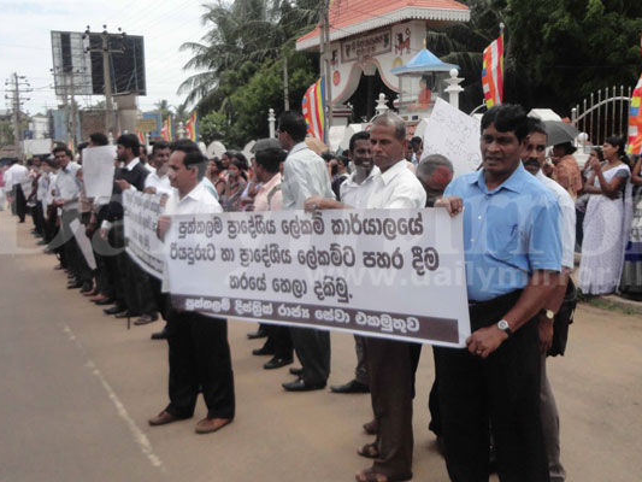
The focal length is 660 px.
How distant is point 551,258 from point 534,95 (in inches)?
958

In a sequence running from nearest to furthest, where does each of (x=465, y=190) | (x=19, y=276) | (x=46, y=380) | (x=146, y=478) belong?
(x=465, y=190) < (x=146, y=478) < (x=46, y=380) < (x=19, y=276)

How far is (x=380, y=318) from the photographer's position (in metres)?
3.14

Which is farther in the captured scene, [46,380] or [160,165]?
[160,165]

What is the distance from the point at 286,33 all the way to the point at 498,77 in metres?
25.2

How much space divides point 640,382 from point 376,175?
259 centimetres

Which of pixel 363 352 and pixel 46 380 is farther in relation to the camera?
pixel 46 380

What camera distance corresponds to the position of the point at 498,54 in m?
9.09

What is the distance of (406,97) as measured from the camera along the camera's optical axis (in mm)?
18286

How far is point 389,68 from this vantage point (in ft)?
70.5

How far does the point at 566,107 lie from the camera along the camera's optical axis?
23.0 metres

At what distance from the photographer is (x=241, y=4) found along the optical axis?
117ft

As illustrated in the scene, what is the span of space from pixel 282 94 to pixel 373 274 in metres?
26.3

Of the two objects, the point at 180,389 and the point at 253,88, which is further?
the point at 253,88

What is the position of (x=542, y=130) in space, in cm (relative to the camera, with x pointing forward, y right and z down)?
(332, 112, -56)

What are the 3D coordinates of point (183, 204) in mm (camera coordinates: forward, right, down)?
(4179, -865, -231)

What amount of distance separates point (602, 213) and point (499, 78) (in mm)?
2942

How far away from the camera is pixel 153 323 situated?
7.24 meters

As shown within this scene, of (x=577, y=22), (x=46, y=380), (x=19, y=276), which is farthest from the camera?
(x=577, y=22)

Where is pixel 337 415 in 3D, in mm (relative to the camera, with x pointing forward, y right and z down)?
(4382, 112, 1154)

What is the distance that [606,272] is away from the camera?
6996mm

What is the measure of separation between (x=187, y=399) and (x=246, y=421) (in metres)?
0.42

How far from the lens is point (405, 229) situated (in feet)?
9.79
